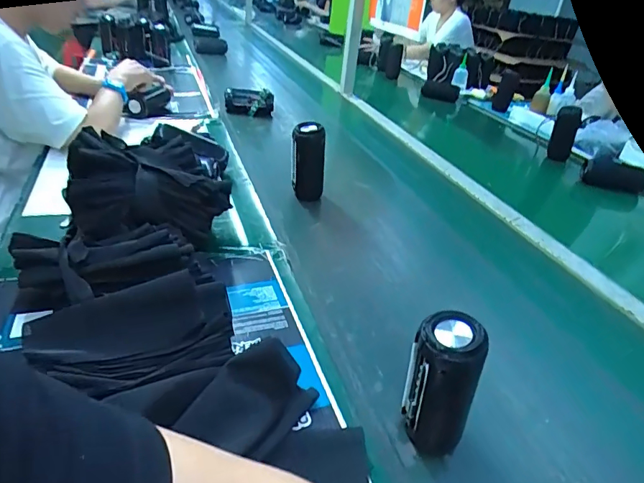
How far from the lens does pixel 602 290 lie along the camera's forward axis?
0.70 m

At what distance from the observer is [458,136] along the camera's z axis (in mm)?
1709

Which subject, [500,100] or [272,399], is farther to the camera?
[500,100]

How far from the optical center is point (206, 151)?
2.596 ft

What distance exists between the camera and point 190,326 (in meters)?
0.48

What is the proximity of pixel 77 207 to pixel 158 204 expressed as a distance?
0.10m

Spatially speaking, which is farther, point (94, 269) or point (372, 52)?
point (372, 52)

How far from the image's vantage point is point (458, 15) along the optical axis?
5.953 ft

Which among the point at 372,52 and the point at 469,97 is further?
the point at 372,52

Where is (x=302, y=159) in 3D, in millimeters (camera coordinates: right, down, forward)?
(-36, -152, 826)

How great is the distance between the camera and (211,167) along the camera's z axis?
79.8 cm

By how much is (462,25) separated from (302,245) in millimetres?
1402

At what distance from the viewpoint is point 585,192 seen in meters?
1.22

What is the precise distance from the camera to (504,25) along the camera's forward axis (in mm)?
2253

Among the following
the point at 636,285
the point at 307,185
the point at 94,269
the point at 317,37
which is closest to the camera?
the point at 94,269

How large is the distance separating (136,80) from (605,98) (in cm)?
145.6

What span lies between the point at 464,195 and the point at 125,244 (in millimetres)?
663

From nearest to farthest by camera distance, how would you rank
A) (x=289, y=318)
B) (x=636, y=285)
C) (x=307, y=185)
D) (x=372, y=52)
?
(x=289, y=318)
(x=307, y=185)
(x=636, y=285)
(x=372, y=52)

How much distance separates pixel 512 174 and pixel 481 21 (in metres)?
1.03

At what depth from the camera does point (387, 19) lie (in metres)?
1.27

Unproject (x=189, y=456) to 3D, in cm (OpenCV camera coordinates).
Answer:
(-6.3, 10.2, 21.4)

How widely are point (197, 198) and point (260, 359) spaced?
0.910ft

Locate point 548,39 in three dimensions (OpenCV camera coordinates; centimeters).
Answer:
(119.4, -106.9, 231.9)
